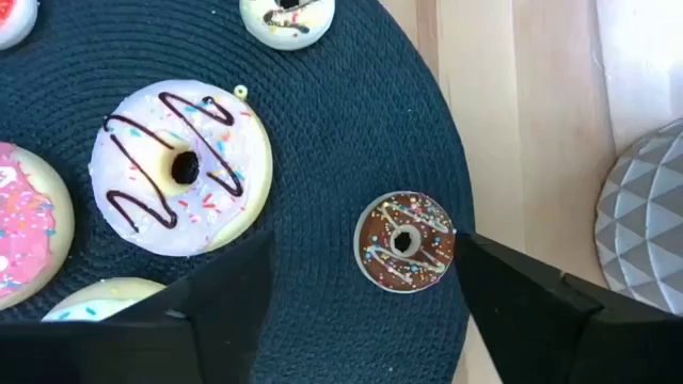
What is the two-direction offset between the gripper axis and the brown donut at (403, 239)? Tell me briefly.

Move 0.8 in right and 0.9 in down.

